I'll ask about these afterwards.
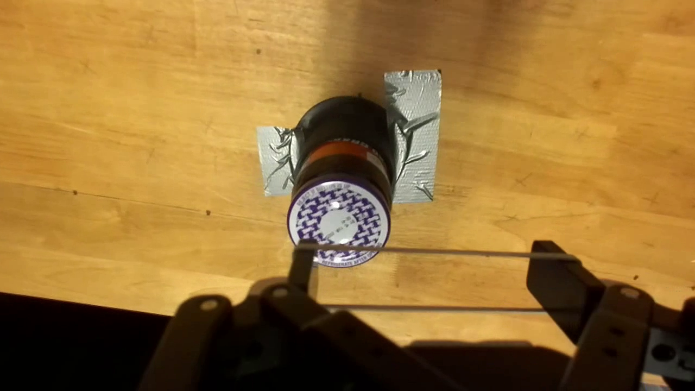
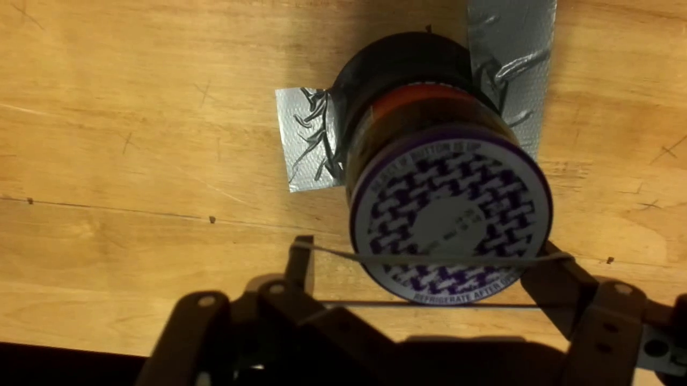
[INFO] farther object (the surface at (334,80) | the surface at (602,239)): The surface at (602,239)
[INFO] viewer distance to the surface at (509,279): 13.9 cm
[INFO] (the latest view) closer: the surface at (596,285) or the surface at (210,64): The surface at (596,285)
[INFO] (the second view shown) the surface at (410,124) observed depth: 13.4 cm
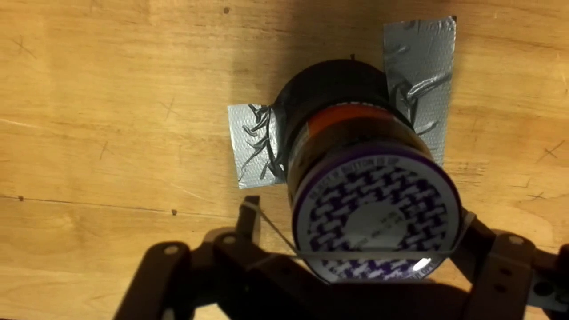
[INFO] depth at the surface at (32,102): 25.4 cm
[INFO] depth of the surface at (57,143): 26.7 cm
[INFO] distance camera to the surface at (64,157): 27.2 cm
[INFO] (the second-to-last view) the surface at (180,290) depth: 32.4 cm
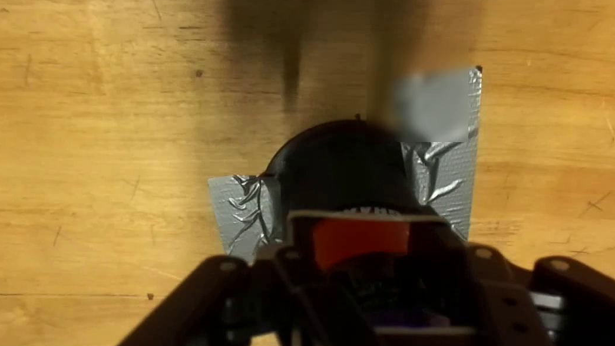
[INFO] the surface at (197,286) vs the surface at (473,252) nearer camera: The surface at (197,286)
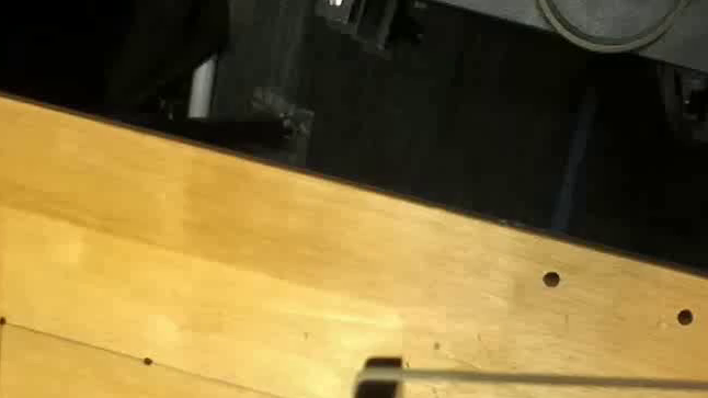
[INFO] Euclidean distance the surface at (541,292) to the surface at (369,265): 9.7 cm
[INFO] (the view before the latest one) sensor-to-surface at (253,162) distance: 26.4 cm
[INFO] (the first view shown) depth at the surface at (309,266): 13.4 cm
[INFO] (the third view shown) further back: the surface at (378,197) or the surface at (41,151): The surface at (41,151)
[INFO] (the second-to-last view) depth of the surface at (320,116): 25.3 cm
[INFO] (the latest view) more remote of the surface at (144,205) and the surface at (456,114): The surface at (456,114)
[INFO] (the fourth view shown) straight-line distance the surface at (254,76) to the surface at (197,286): 15.4 cm
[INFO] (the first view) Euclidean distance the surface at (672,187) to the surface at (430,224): 22.9 cm
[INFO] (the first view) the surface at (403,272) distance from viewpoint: 43.9 cm
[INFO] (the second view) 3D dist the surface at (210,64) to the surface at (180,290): 18.6 cm
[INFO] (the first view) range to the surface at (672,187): 38.0 cm
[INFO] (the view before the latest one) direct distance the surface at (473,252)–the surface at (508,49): 15.7 cm
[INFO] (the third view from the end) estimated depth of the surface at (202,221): 29.2 cm
